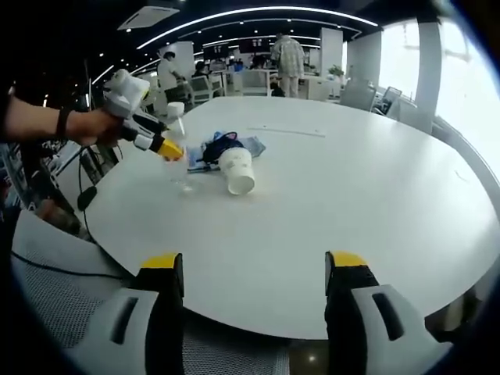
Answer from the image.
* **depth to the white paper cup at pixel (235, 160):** 31.9 cm
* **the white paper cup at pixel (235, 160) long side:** 9.9 cm
